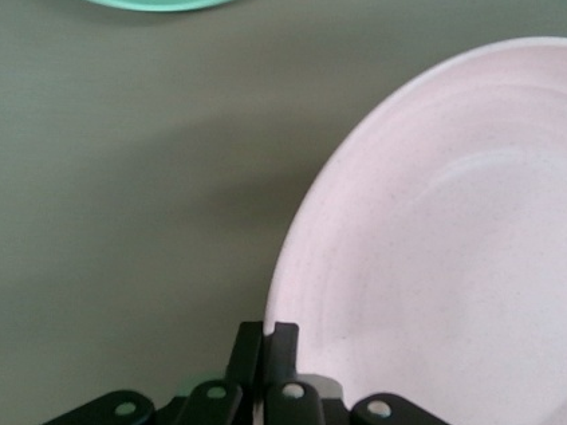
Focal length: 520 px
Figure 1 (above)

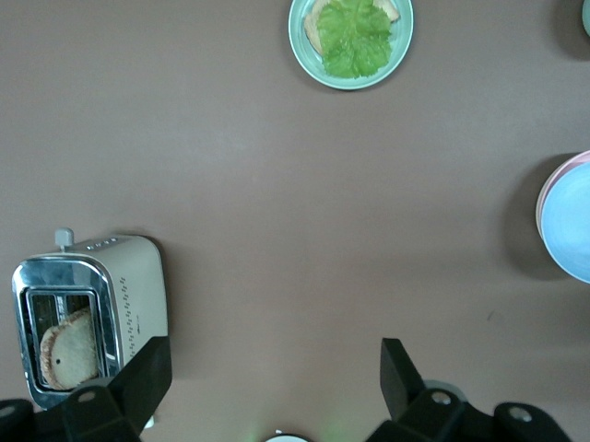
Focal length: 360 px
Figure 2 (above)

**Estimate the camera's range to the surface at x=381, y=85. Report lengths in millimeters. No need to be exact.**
Somewhere near 595 mm.

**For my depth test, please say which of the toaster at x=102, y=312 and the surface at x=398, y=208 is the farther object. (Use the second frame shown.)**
The surface at x=398, y=208 sits farther back.

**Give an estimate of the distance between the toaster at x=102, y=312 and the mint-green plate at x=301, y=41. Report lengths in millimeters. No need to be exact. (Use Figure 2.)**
It's about 514 mm.

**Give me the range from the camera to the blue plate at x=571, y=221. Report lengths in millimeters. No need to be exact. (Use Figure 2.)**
About 590 mm from the camera.

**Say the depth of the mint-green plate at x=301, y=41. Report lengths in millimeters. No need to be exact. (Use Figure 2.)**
Estimated at 577 mm.

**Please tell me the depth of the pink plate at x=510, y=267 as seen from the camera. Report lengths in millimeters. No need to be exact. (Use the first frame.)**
About 186 mm from the camera.

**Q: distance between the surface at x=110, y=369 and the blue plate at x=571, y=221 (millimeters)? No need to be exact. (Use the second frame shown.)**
It's about 770 mm.

